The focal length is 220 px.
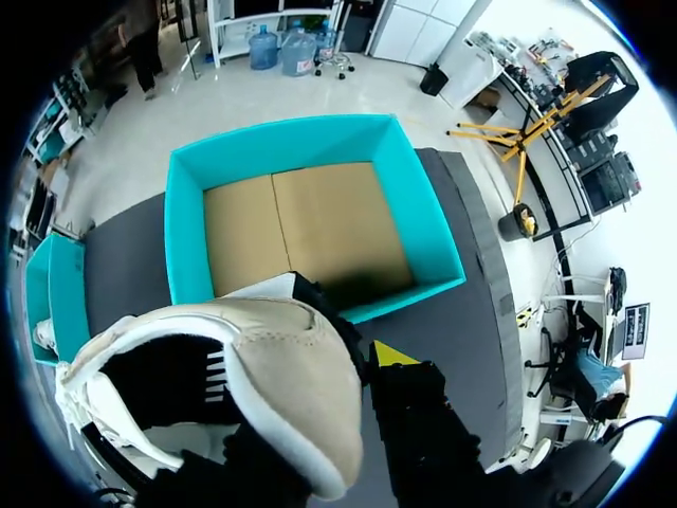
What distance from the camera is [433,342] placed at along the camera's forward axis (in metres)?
0.400

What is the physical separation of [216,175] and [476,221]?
581mm

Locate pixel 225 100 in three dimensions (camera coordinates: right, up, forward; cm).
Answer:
(-103.4, 130.5, 122.8)

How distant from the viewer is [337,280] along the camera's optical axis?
377 millimetres

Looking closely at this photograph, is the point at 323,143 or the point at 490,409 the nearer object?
the point at 323,143

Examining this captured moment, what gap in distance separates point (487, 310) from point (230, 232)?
568 mm

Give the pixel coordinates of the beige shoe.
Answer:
(286, 370)

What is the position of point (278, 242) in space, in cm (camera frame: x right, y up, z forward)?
(-12.8, 3.1, 36.6)

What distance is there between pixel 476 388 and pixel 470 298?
22.4 centimetres

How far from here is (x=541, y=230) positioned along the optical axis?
175.5 centimetres

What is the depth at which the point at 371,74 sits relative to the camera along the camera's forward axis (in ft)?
5.382

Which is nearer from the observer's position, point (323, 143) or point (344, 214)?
point (323, 143)

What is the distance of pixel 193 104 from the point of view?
115.2 centimetres

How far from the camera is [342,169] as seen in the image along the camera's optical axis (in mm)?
422

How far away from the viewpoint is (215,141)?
246mm

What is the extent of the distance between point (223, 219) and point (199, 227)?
51 mm

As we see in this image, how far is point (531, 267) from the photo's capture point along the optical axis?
5.191 feet

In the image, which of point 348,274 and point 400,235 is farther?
point 400,235
